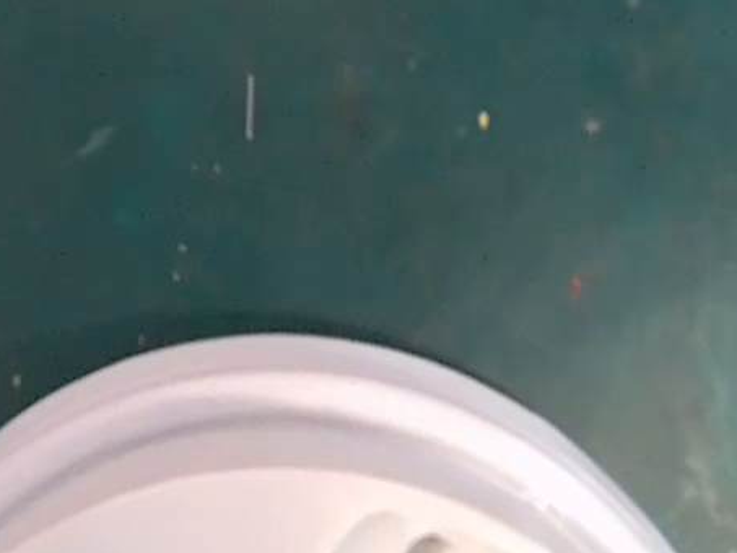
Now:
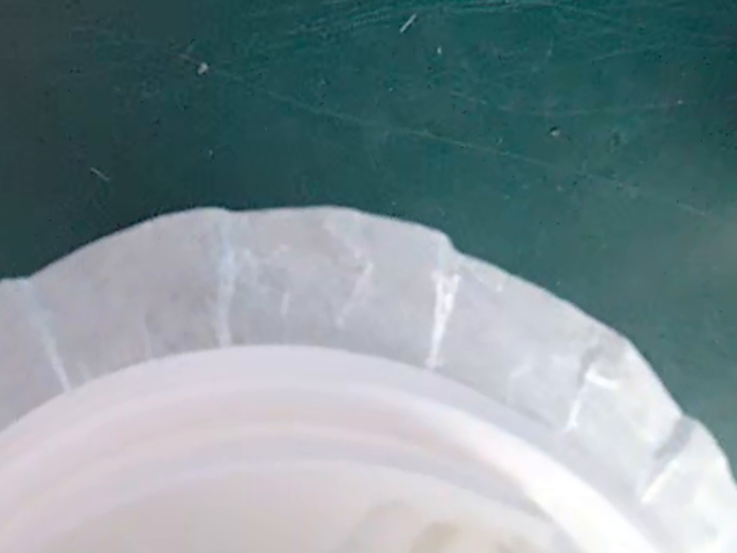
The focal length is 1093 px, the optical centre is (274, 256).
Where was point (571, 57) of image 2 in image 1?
out of view
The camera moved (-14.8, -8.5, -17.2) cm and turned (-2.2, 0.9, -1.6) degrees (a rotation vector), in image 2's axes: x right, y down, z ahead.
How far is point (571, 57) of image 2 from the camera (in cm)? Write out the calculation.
Same point in image 1: out of view, so can't triangulate
Estimated depth ≈ 27.5 cm
